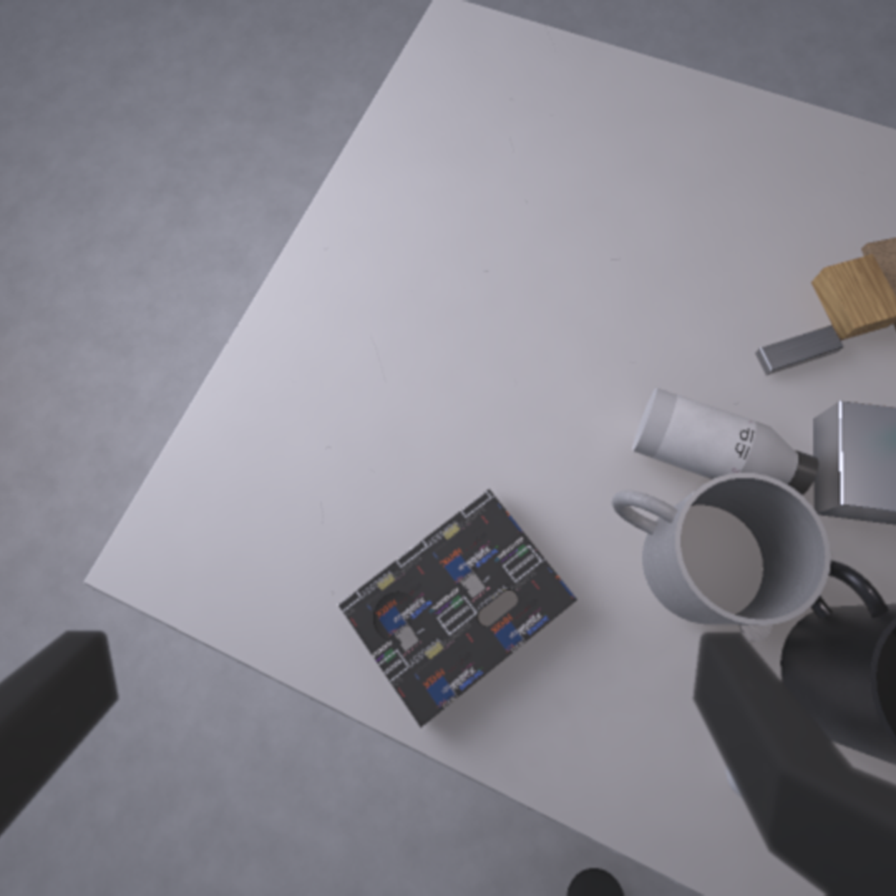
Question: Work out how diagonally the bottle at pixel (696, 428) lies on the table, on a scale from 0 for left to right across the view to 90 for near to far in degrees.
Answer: about 23°

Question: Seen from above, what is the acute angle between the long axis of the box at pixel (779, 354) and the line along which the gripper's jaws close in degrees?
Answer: about 18°

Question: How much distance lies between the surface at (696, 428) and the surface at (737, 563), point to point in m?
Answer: about 0.104 meters

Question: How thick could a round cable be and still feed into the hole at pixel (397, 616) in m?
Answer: about 0.034 meters

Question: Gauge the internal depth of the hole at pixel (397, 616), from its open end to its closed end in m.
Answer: about 0.003 meters

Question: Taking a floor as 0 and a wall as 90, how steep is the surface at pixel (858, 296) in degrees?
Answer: about 0°

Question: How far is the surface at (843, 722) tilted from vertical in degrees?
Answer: about 0°

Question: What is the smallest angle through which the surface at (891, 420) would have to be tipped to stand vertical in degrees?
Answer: about 90°

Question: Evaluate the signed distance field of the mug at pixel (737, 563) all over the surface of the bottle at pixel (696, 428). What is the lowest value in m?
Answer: about 0.011 meters

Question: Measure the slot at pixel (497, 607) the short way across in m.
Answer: about 0.013 meters

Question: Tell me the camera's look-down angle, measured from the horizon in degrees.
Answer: about 73°

